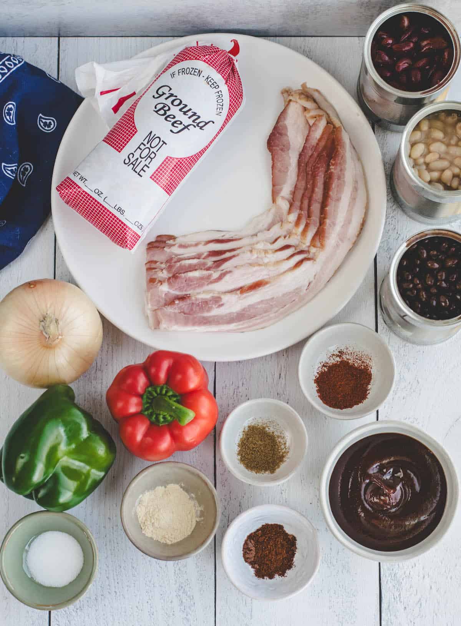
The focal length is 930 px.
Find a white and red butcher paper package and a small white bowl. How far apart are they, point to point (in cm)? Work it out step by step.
White and red butcher paper package: pixel (151, 134), depth: about 74.3 cm
Small white bowl: pixel (448, 475), depth: about 73.7 cm
Gap in the image plane: about 36.1 cm
Depth gap = 74.3 - 73.7 = 0.6 cm
Total distance = sqrt(gap in the image plane^2 + depth gap^2) = sqrt(36.1^2 + 0.6^2) = 36.1 cm
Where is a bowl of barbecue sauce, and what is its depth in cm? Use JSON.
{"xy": [389, 490], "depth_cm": 74.3}
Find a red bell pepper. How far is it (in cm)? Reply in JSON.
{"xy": [162, 405], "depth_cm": 73.5}
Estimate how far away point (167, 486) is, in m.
0.766
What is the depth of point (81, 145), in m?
0.792
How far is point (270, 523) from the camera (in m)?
0.771
